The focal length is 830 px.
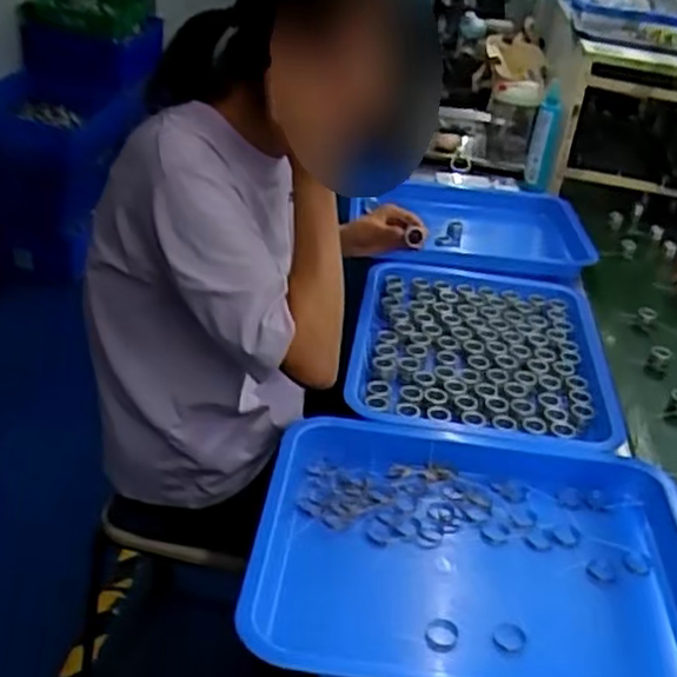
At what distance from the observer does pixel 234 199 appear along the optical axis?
865 millimetres

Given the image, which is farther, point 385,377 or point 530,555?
point 385,377

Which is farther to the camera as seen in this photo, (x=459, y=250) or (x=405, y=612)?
(x=459, y=250)

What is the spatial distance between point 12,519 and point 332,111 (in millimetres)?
1185

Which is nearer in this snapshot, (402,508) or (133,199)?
(402,508)

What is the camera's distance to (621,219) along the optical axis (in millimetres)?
1347

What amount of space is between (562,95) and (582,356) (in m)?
0.600

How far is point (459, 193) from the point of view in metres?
1.402

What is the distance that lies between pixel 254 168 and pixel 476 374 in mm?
330

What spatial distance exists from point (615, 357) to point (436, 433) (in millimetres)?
366

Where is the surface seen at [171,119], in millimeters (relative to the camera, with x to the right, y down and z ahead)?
(-176, -231, 880)

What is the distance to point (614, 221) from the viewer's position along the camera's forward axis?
52.90 inches

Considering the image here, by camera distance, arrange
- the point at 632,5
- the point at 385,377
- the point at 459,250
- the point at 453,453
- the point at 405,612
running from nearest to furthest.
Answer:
the point at 405,612, the point at 453,453, the point at 385,377, the point at 459,250, the point at 632,5

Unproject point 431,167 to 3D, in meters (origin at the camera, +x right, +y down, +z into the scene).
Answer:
(0.173, -0.318, 1.540)

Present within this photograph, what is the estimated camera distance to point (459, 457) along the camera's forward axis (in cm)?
80.3

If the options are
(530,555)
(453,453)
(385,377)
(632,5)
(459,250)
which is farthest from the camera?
(632,5)

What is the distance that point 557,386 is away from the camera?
91.5 cm

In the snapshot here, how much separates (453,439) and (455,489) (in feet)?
0.179

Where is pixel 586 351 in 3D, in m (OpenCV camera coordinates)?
(0.291, 0.015, 0.966)

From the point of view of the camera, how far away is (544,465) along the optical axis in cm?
80.9

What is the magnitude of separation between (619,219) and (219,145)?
2.459ft

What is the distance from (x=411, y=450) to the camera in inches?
31.51

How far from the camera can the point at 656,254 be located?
1308mm
